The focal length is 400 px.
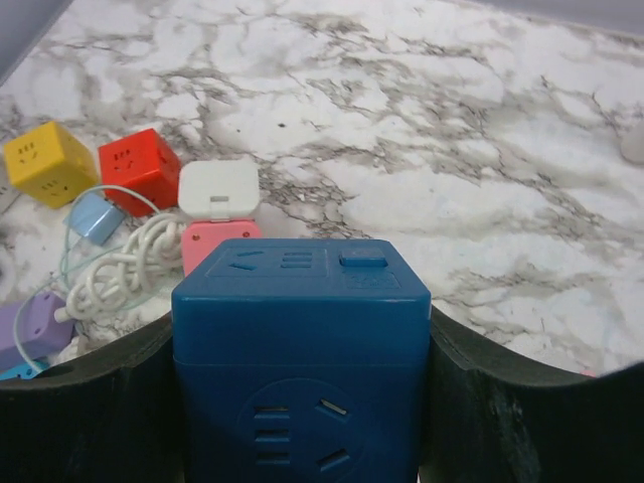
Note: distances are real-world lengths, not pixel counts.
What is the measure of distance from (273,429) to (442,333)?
4.5 centimetres

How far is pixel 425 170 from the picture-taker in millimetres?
401

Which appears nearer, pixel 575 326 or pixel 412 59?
pixel 575 326

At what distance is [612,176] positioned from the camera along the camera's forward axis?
1.220 feet

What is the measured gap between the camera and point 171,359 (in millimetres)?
93

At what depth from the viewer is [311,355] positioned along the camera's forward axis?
3.33 inches

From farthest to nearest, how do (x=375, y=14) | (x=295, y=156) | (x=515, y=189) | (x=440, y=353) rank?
(x=375, y=14)
(x=295, y=156)
(x=515, y=189)
(x=440, y=353)

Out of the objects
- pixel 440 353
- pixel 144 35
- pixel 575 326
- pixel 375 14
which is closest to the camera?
pixel 440 353

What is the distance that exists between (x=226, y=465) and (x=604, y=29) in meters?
0.56

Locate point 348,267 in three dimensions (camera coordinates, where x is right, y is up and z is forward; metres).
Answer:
(0.006, -0.006, 0.105)

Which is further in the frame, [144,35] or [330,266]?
[144,35]

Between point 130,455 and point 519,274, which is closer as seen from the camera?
point 130,455

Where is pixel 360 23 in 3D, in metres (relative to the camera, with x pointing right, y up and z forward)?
(0.044, 0.270, 0.482)

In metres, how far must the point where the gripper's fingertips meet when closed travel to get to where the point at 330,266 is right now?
0.05

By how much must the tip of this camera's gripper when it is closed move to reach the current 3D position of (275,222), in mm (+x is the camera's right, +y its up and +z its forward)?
(-44, 41, 253)

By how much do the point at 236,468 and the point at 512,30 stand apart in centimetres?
52.0

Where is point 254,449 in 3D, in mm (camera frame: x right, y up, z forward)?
(-16, -47, 90)

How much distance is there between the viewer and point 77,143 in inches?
17.37

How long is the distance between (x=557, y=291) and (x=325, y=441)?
32.5 cm

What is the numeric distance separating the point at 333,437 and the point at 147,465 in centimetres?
4.0

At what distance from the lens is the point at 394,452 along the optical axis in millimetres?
92

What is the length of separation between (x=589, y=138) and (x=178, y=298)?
44.0 centimetres

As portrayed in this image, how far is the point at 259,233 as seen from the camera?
1.073 feet

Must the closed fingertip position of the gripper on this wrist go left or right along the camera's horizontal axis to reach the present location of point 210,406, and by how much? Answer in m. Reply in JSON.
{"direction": "left", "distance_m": 0.019}

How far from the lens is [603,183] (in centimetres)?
37.1

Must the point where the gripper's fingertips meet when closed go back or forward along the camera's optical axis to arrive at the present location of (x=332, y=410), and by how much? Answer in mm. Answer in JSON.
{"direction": "back", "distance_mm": 61}

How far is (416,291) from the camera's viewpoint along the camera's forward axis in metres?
0.09
